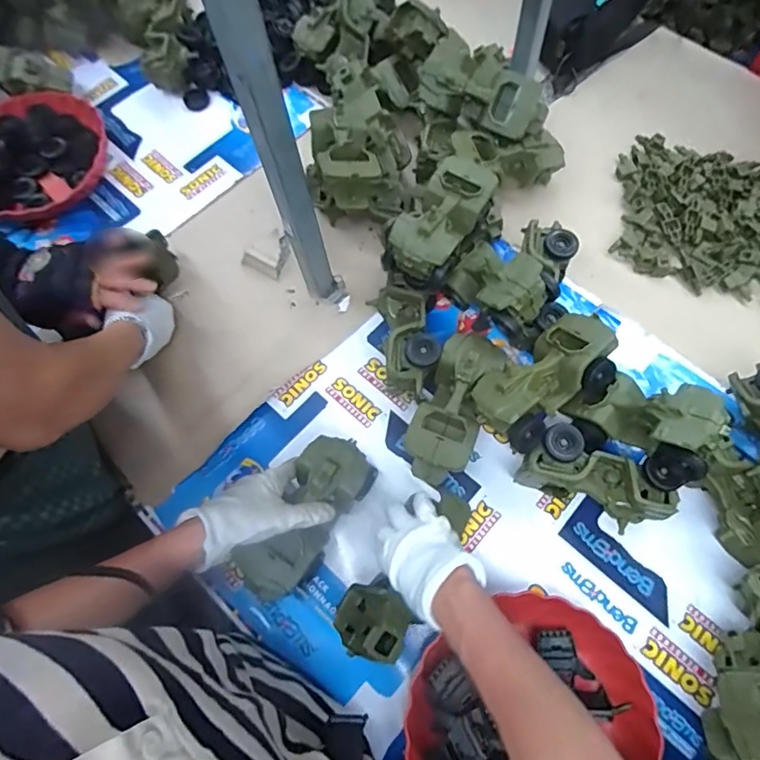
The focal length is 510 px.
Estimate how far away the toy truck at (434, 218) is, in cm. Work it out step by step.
Edge pixels: (485, 166), (399, 270)
Real span ~ 17.1 cm
Apparent span = sqrt((485 - 399)**2 + (270 - 166)**2) = 135 px
Depth = focal length * real span / apparent span = 510 * 17.1 / 135 = 64.6 cm
